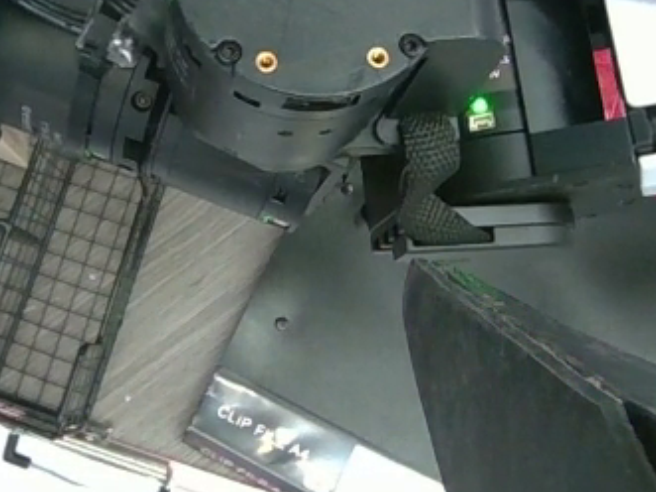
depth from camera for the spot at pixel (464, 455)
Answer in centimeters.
12.8 centimeters
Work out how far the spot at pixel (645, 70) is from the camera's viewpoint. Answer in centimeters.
23.8 centimeters
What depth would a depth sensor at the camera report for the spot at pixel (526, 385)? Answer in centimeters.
10.6 centimeters
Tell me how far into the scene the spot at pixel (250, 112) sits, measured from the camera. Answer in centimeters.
17.8 centimeters
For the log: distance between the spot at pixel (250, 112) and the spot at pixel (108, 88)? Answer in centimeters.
7.0 centimeters
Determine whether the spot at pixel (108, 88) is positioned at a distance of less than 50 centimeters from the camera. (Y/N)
Y
